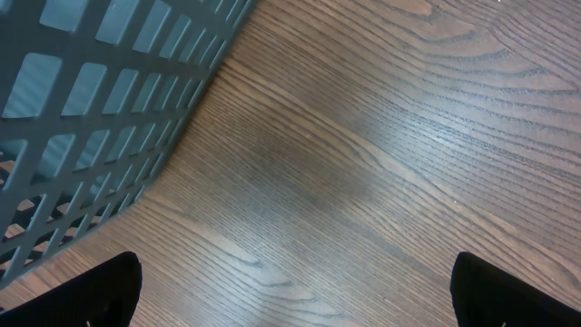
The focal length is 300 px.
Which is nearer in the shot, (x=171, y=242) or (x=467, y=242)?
(x=467, y=242)

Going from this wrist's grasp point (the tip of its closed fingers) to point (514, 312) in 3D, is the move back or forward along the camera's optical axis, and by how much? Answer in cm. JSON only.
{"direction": "back", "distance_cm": 3.2}

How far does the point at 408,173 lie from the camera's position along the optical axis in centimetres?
26.9

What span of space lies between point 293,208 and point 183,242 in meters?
0.13

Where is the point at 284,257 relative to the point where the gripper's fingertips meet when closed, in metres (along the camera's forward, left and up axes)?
(0.207, 0.006, -0.061)

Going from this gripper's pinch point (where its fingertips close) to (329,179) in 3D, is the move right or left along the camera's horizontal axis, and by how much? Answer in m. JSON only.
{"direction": "right", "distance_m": 0.037}

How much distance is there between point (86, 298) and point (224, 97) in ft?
0.77

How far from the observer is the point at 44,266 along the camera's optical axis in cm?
35.7

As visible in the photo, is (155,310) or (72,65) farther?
(155,310)

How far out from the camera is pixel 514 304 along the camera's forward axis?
0.212ft

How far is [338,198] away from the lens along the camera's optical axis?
0.928ft

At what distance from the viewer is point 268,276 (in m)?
0.31

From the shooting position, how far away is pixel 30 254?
17.8 cm

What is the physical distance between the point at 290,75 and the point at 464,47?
149mm

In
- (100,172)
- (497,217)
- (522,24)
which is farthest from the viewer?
(497,217)

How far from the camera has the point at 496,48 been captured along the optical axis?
241 millimetres

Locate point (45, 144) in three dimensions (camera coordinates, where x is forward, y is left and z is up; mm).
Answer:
(139, 117, 9)

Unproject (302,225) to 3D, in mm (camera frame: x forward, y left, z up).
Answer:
(293, -11, -61)

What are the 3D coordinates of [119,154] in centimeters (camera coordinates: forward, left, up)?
(20.9, 12.3, 0.7)

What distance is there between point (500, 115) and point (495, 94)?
1.8cm

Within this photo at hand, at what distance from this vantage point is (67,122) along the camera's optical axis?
5.66 inches

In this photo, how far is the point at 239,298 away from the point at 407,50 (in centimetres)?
29.7

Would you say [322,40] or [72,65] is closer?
[72,65]

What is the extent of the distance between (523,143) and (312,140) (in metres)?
0.18

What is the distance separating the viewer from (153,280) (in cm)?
33.3

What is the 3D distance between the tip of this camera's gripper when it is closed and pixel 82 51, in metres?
0.13

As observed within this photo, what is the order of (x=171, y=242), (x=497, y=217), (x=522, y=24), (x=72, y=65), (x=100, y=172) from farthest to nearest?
(x=171, y=242) → (x=497, y=217) → (x=522, y=24) → (x=100, y=172) → (x=72, y=65)
